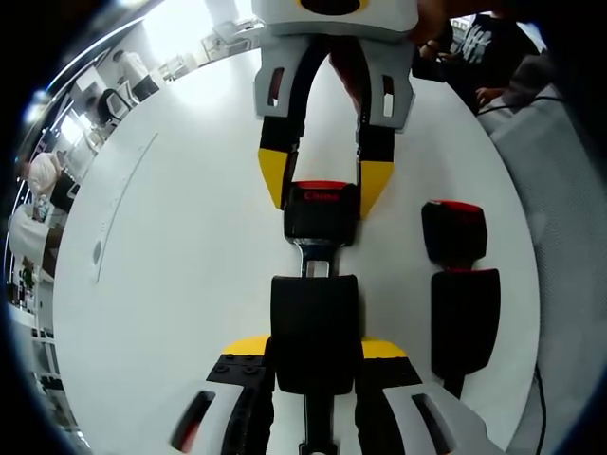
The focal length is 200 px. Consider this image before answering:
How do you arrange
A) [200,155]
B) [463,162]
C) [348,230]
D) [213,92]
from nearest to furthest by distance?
[348,230]
[463,162]
[200,155]
[213,92]

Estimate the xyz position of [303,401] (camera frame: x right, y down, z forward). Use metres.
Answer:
(-0.006, 0.109, 0.105)

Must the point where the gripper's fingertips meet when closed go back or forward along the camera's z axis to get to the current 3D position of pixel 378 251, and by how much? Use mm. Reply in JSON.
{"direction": "forward", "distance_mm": 21}

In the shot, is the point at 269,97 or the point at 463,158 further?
the point at 463,158

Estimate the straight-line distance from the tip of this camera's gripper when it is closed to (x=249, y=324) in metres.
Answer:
0.048

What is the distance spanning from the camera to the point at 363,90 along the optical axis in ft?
0.313

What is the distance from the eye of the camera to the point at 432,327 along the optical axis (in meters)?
0.109

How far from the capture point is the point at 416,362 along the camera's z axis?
106mm

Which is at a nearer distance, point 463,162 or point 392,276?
point 392,276

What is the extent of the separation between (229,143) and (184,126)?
0.430 ft

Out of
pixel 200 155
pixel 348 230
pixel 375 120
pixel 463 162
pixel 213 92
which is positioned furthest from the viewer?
pixel 213 92

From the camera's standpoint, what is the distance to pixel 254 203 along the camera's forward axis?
6.29 inches

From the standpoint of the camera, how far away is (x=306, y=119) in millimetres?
192

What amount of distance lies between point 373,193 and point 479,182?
137 millimetres

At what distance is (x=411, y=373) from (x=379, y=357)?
0.060 feet

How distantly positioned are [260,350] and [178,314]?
0.101 m

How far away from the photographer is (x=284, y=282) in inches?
4.29

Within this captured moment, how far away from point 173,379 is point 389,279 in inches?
7.89

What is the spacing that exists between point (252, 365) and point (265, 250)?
87 mm

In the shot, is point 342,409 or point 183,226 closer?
point 342,409

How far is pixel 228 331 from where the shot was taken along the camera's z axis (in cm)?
12.7

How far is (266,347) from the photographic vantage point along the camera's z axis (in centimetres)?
8.6

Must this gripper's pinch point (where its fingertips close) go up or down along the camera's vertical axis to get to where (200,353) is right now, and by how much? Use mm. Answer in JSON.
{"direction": "down", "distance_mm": 29}

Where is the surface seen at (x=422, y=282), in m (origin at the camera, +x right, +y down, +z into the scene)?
(0.078, 0.029, 0.125)

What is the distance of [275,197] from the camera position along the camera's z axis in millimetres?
142

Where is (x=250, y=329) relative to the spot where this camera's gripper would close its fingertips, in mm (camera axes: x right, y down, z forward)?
(-46, 3, 10)

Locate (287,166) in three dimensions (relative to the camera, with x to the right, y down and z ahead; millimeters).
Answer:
(-16, -50, 126)
